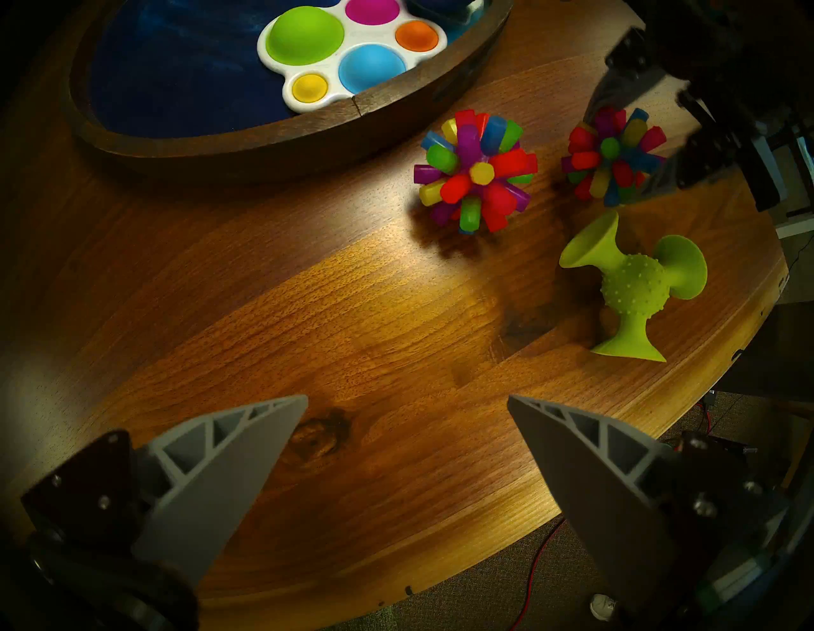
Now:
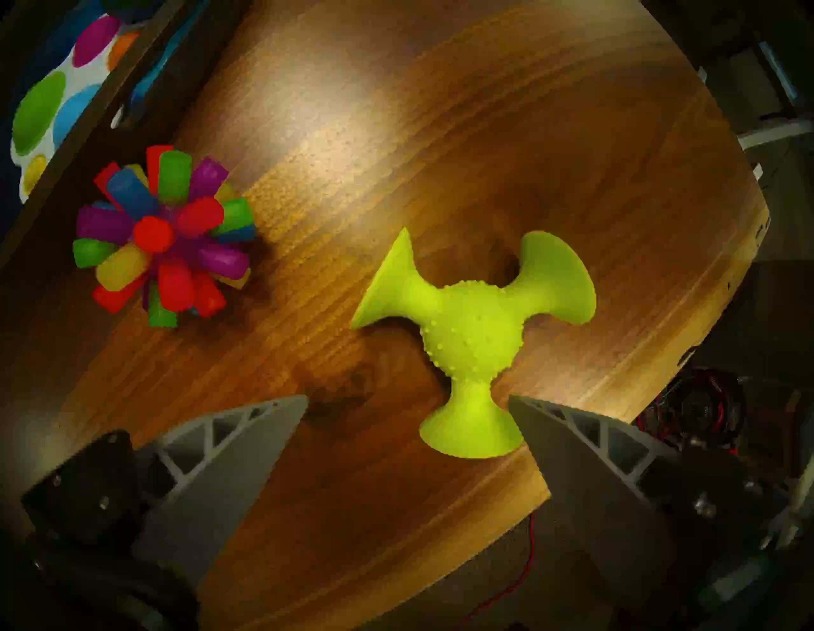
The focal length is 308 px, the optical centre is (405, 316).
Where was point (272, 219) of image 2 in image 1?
hidden
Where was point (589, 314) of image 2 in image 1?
[701, 288]
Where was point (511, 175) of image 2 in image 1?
[646, 205]
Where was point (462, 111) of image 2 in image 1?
hidden
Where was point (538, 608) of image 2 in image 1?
out of view
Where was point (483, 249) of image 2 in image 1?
[629, 246]
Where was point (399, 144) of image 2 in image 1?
hidden
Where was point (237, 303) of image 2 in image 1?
[471, 242]
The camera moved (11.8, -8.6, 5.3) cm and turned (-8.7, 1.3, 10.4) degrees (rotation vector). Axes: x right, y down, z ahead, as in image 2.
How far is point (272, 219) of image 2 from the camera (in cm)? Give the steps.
Match in image 1: hidden, so can't triangulate
Depth by eye ~ 15.5 cm
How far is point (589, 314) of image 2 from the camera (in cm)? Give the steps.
Match in image 1: (701, 288)
Lens distortion: too large to triangulate
Depth by eye ~ 13.5 cm
